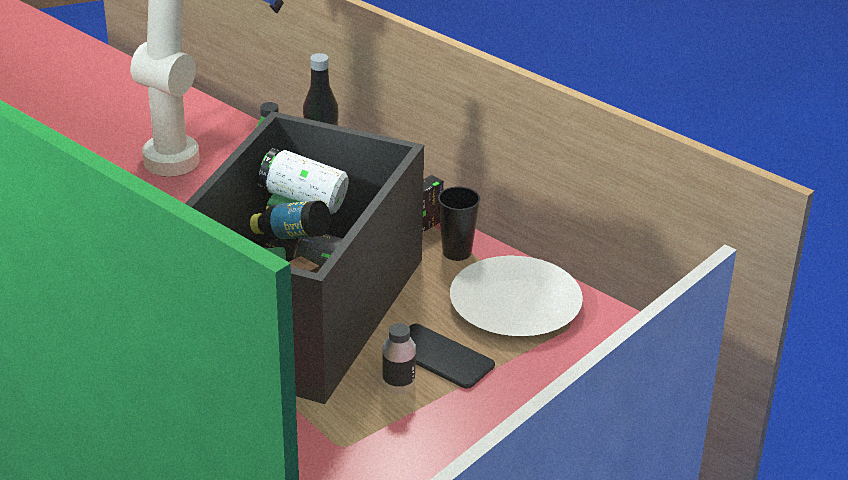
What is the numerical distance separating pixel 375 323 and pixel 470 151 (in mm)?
710

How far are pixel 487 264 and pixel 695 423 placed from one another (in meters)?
0.41

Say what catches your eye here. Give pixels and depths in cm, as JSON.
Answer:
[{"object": "jar", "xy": [302, 179], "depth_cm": 231.5}, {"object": "cup", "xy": [458, 221], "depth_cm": 242.0}]

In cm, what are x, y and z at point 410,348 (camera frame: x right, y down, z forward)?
(-1.9, 15.4, 216.9)

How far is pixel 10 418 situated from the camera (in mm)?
2016

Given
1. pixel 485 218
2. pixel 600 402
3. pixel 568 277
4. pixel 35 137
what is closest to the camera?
pixel 35 137

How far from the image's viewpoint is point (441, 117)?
9.699ft

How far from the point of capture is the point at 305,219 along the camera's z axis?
7.256ft

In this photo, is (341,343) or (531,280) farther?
(531,280)

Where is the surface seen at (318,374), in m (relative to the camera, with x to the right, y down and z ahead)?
(-0.149, 0.190, 2.155)

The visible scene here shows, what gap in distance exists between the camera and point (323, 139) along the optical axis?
2.40 meters

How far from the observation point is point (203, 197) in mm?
2225

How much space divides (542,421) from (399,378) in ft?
1.03

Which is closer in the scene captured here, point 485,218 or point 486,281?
point 486,281

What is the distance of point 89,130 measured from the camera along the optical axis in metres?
2.79

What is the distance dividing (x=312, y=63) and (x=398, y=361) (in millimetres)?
616

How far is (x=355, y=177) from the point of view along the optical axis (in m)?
2.41

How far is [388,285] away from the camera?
2.34m
